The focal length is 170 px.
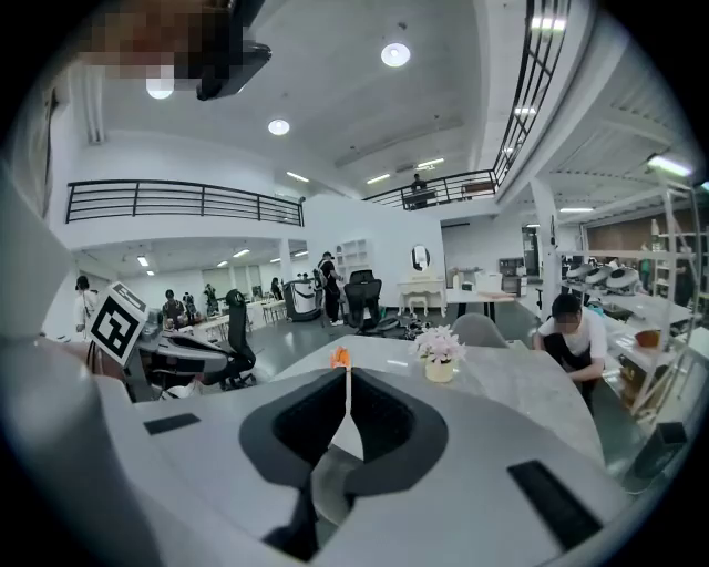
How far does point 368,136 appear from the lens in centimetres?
483.0

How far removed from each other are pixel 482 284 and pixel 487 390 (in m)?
1.716

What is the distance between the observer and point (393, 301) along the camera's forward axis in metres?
4.078

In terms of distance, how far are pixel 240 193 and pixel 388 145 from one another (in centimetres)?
549.6

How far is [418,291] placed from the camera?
3.427 m

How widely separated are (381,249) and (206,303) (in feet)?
25.295

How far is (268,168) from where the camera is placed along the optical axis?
14.367ft

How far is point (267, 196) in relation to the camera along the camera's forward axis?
413.1 cm

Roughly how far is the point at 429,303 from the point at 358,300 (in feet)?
6.721

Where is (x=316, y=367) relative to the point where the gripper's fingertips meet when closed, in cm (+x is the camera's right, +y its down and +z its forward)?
(-16.1, 33.4, 64.1)

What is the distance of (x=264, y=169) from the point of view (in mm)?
4246

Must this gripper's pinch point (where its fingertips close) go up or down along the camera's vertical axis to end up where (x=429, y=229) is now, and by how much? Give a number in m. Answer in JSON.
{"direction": "up", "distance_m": 1.335}

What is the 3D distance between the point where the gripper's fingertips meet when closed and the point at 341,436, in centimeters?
44.7

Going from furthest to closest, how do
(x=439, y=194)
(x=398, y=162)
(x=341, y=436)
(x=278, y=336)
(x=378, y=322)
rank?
(x=398, y=162) > (x=439, y=194) > (x=278, y=336) > (x=378, y=322) > (x=341, y=436)

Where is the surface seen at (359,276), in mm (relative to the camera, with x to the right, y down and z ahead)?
(104, -131, 2178)

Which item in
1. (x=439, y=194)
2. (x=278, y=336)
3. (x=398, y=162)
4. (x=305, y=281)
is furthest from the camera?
(x=398, y=162)

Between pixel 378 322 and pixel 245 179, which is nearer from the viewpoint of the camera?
pixel 378 322

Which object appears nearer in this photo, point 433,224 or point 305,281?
point 433,224

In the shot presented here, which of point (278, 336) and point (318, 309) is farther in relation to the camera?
point (318, 309)

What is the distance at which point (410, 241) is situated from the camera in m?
3.697

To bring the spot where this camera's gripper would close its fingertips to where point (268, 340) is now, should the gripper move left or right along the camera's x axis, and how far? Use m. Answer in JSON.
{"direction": "left", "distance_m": 1.670}

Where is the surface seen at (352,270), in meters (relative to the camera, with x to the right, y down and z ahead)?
(0.035, -0.416, 4.435)

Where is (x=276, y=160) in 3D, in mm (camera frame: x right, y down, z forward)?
(-2435, -4107, 4404)

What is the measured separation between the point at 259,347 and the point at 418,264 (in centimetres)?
374.5

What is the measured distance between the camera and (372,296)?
225.2 cm

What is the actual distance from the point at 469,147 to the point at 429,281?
6.479 metres

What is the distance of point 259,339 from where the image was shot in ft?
10.569
